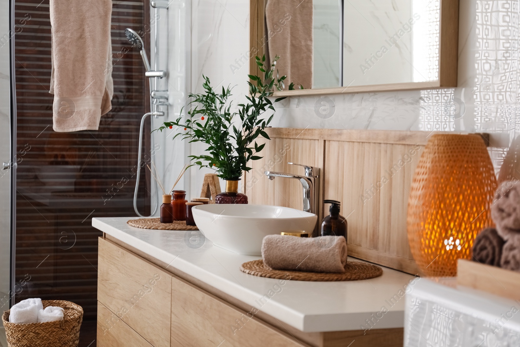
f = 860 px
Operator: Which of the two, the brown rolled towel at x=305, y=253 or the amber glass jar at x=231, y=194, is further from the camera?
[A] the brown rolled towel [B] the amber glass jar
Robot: B
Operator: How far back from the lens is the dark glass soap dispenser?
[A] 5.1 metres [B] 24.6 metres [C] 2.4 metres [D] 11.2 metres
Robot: C
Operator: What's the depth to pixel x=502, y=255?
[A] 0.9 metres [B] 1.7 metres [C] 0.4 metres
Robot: B
